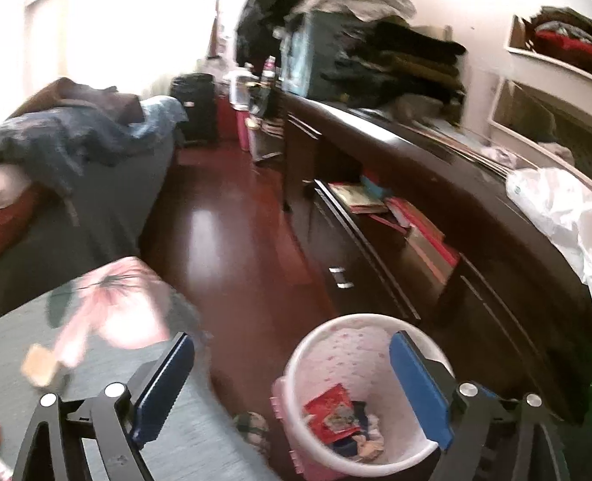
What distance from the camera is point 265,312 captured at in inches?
36.13

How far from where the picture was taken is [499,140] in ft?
1.25

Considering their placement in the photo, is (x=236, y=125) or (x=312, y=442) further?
(x=236, y=125)

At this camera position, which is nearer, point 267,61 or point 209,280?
point 209,280

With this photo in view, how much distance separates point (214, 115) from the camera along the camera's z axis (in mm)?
2291

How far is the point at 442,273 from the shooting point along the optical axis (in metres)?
0.52

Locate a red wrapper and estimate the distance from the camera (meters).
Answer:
(331,412), 0.409 meters

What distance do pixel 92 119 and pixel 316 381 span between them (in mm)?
798

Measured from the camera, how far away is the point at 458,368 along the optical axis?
0.32 meters

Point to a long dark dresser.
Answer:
(446, 241)

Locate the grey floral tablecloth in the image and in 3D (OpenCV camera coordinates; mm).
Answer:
(122,375), at (-152, 115, 172)

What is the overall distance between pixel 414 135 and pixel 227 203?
124.0cm

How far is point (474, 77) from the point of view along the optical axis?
0.42 meters

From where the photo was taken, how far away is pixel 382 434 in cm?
37.8

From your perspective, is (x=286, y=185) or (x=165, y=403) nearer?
(x=165, y=403)

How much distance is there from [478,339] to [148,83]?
308.9cm

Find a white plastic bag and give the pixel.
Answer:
(576, 232)

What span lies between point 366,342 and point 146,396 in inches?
14.32

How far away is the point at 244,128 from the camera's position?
213.3cm

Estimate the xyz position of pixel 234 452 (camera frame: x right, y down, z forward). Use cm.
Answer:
(-4.3, 14.8, 13.8)

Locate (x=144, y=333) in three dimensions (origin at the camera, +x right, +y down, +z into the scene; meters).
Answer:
(-0.145, 0.087, 0.212)
